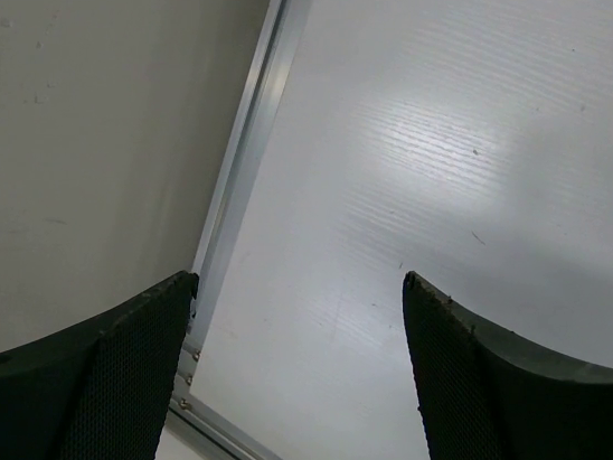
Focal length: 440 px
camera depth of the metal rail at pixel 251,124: 36.2 cm.
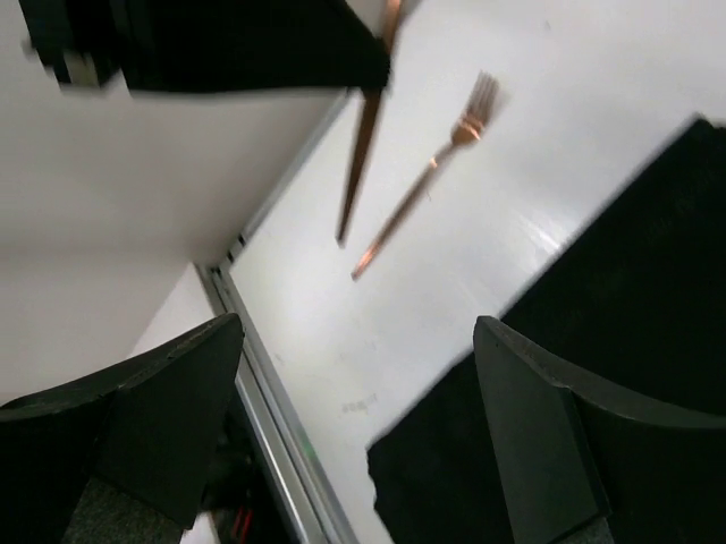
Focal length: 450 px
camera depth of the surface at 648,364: 26.4 cm.
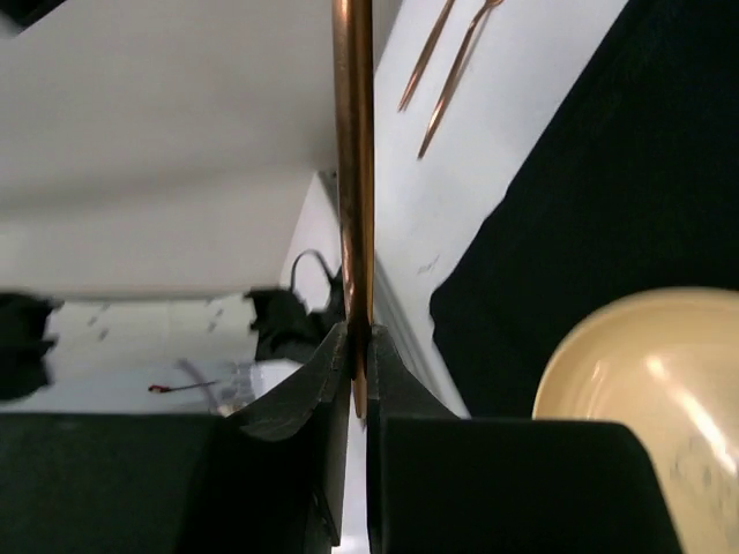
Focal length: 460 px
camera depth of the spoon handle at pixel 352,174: 11.3 cm.
